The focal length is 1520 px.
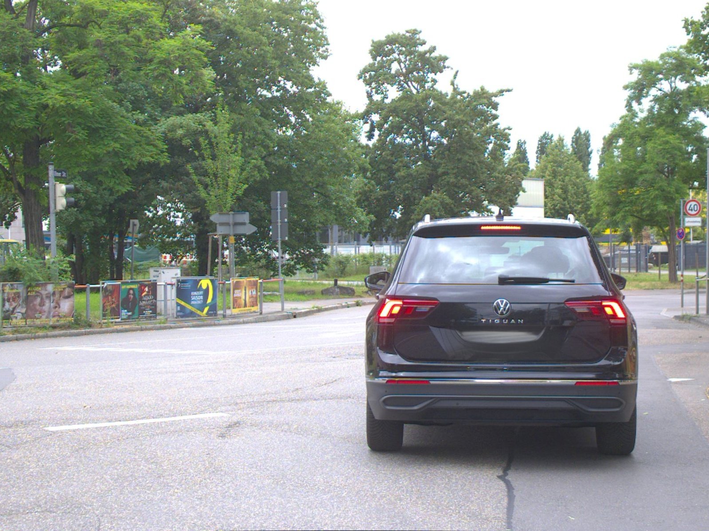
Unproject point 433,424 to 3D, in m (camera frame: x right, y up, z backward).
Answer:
(0.50, -1.00, -9.58)

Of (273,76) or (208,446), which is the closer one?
(208,446)

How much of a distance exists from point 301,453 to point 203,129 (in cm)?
4204

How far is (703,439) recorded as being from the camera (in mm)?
11120

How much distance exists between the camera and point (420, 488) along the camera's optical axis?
29.4 feet

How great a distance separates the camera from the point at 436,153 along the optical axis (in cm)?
6960

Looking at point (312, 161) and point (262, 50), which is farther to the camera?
point (312, 161)

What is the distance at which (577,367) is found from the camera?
9.42 m

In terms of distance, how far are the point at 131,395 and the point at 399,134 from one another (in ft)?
194

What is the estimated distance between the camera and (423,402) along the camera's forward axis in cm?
948

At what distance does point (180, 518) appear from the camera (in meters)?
8.00

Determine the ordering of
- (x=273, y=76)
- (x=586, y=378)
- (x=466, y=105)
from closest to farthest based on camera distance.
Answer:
(x=586, y=378) → (x=273, y=76) → (x=466, y=105)

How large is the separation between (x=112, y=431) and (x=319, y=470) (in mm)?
2646

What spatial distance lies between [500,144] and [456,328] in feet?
199

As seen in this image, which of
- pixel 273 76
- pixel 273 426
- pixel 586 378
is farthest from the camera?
pixel 273 76

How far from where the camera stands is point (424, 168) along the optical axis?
225ft

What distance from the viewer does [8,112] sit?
35274 mm

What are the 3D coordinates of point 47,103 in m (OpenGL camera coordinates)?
(-7.23, 3.79, -35.69)

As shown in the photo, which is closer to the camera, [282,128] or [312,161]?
[282,128]

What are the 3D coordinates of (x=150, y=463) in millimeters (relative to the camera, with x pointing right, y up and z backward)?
(-1328, -1283, -9903)

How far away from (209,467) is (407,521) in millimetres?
2210

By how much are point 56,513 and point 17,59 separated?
29367 millimetres

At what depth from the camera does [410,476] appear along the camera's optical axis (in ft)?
30.3
